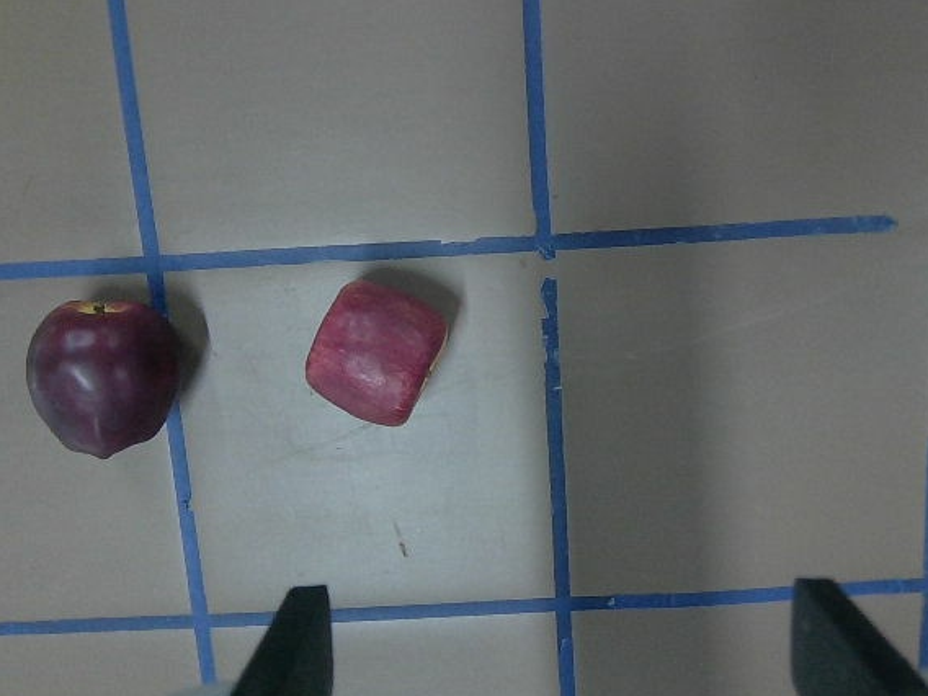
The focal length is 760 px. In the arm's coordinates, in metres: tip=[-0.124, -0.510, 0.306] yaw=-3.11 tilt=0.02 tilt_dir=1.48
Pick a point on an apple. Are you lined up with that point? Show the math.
Apple: pixel (103, 356)
Going straight down, the gripper lands at: (522, 353)
Error right in the image ~ -0.228 m
Error up in the image ~ 0.013 m
Image right, in the arm's axes = (cos(yaw), sin(yaw)) = (cos(-3.11), sin(-3.11)) = (-1.000, -0.032)
Image up, in the arm's axes = (-sin(yaw), cos(yaw)) = (0.032, -1.000)
Move = error right * image right + error up * image up = -0.228 * (-1.000, -0.032) + 0.013 * (0.032, -1.000) = (0.228, -0.006) m
Goal = tip + move = (-0.124, -0.510) + (0.228, -0.006) = (0.104, -0.516) m
Length of the move = sqrt(0.228**2 + (-0.006)**2) = 0.228 m
Lined up (within 0.02 m)? 0.228 >= 0.02, so no
